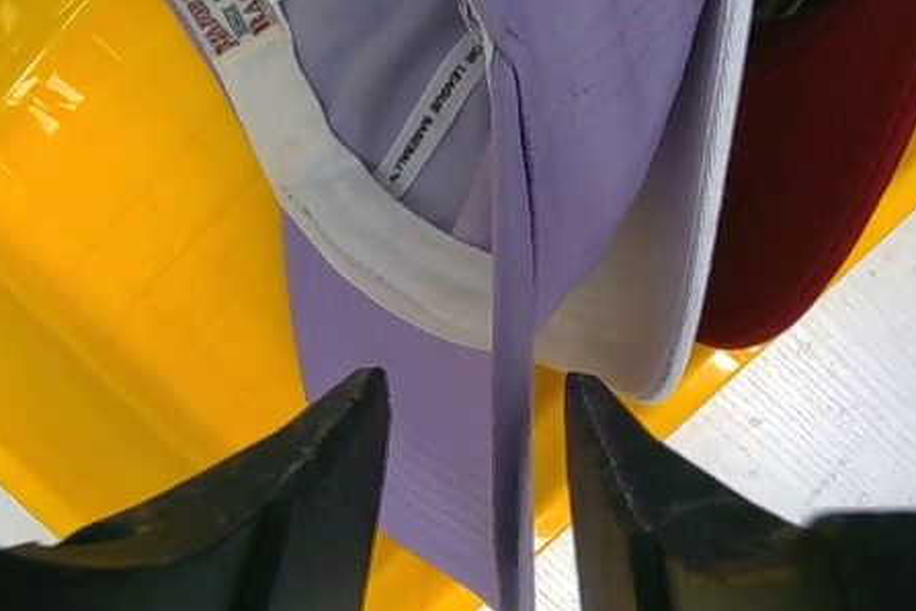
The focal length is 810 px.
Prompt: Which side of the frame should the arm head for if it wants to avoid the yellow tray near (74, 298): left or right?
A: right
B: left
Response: A

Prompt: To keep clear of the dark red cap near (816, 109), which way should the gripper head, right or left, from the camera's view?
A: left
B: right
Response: A

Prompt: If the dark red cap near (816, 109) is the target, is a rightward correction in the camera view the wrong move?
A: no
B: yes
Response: A

